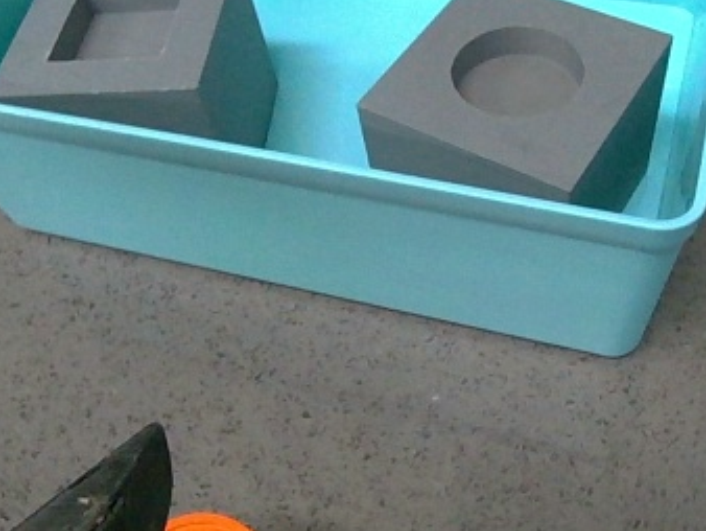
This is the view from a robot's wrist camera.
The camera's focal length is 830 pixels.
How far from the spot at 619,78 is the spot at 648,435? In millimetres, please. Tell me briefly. The 3D distance between the spot at 648,435 and the spot at 619,78 comes to 134 millimetres.
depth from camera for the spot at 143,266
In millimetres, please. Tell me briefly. In camera coordinates, the spot at 143,266 has a depth of 390 millimetres.
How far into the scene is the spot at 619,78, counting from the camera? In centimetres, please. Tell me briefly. Relative to the camera, the spot at 619,78 sits at a depth of 30.0 centimetres.
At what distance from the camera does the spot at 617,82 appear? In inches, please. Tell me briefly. The z-distance from the camera to the spot at 617,82 is 11.8 inches.
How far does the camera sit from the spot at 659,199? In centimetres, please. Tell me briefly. From where the picture was taken, the spot at 659,199 is about 36.1 centimetres away.
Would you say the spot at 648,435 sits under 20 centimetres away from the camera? nope
